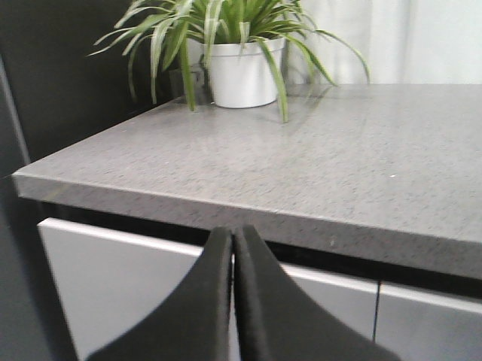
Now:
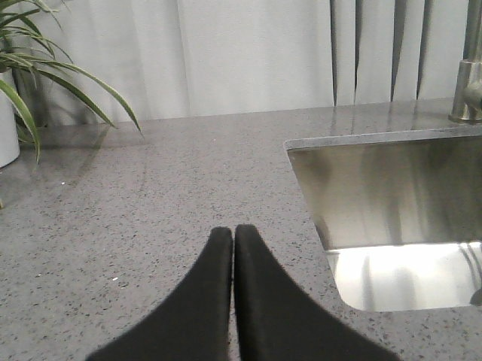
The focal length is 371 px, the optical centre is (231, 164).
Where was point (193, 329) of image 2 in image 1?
on the gripper
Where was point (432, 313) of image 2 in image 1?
out of view
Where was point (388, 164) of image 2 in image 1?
out of view
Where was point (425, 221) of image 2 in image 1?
out of view
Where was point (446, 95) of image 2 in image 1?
out of view
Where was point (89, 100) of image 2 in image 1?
[320, 63]
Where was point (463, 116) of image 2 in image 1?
out of view
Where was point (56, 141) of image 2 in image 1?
[296, 91]
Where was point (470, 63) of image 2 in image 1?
out of view
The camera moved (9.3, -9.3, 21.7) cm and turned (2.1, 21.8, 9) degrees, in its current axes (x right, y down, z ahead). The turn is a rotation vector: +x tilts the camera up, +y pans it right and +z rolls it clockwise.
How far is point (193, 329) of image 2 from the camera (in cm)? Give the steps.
Match in image 1: it moves with the camera, so can't triangulate
Depth ~ 6.5 cm
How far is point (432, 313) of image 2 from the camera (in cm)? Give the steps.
Match in image 1: out of view, so can't triangulate
Depth ~ 23.8 cm
